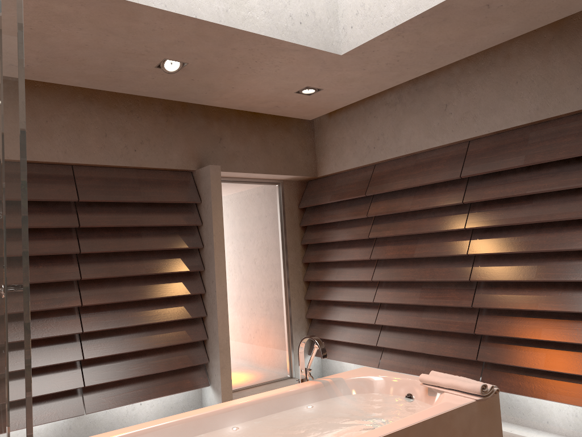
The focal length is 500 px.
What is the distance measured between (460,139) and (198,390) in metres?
2.94

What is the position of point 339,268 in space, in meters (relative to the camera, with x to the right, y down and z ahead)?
(0.47, 0.48, 4.86)

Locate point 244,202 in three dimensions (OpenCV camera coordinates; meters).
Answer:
(-0.45, -0.15, 4.93)

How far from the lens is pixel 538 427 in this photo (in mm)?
3439

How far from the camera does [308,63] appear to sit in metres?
3.41

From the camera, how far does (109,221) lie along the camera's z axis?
379 cm

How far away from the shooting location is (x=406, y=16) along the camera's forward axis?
2.87 m

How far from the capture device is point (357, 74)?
368 centimetres

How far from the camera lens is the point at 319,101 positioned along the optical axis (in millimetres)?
4267

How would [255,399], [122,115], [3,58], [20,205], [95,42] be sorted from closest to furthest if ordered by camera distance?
[20,205]
[3,58]
[255,399]
[95,42]
[122,115]

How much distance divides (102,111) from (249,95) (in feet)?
3.76

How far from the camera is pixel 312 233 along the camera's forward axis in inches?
204

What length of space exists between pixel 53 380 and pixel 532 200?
3485mm

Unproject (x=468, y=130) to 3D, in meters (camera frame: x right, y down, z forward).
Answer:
(1.32, -0.65, 3.74)

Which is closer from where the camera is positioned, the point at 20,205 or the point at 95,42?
the point at 20,205

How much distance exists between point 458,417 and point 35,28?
9.37 ft

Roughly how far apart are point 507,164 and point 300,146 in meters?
2.16

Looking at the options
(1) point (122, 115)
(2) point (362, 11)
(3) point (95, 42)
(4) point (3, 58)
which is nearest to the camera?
(4) point (3, 58)

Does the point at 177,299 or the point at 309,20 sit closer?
the point at 309,20

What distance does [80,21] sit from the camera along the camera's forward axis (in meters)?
2.64

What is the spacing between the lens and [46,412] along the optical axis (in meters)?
3.43

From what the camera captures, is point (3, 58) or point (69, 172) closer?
point (3, 58)

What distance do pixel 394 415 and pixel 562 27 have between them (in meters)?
2.60
